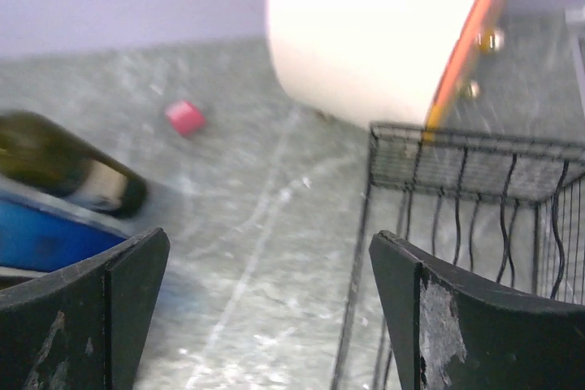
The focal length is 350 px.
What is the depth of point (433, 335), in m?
0.089
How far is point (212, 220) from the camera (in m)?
0.487
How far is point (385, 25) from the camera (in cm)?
26.9
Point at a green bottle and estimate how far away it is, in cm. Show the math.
Position in the image: (36, 153)
Edge pixels: (22, 183), (47, 119)
Size in pixels = sqrt((47 - 22)**2 + (183 - 119)**2) = 69 px
Actual size ~ 7.0 cm
Distance from the camera = focal length * actual size / size in pixels = 350 * 7.0 / 69 = 35.5 cm
